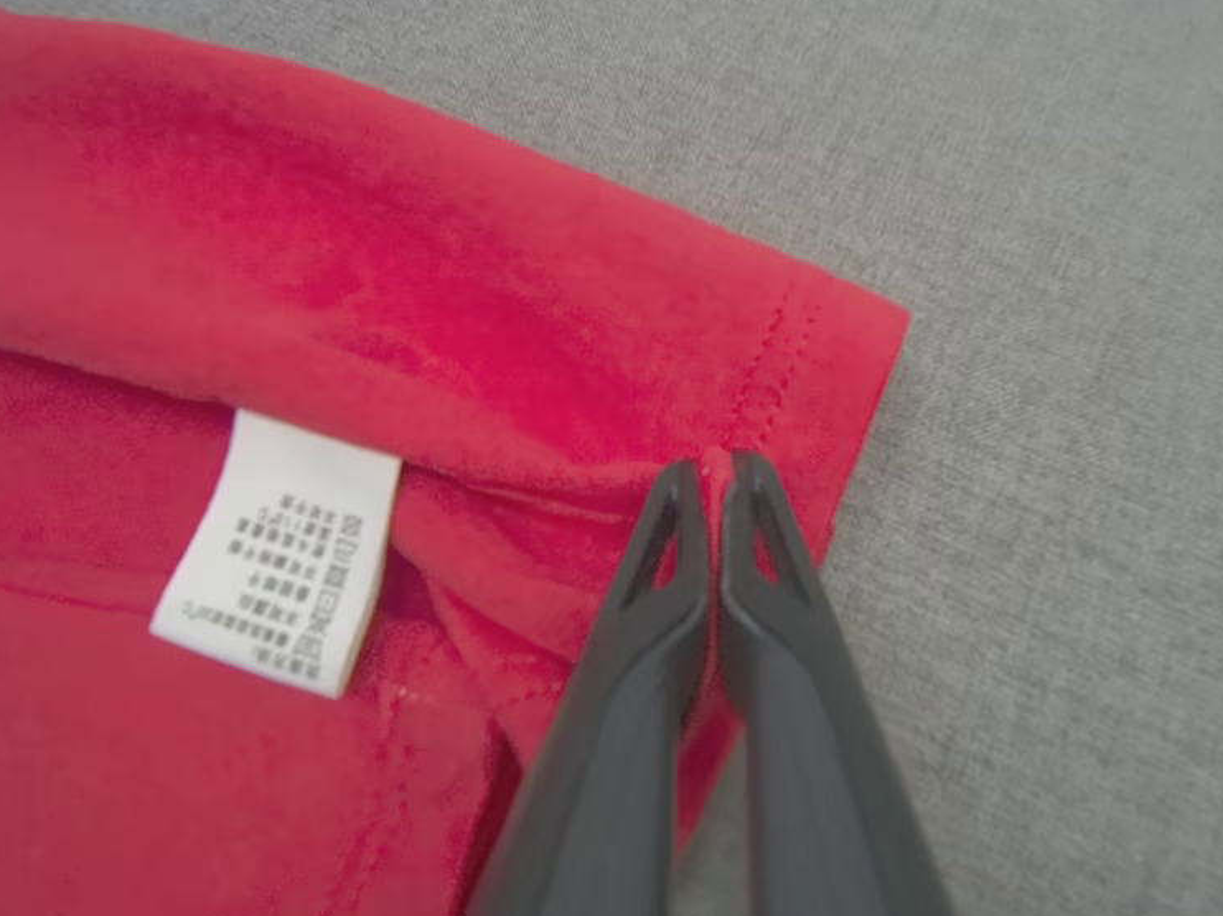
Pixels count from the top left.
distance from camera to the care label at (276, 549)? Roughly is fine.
About 11 centimeters
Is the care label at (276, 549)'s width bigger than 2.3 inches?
Nope
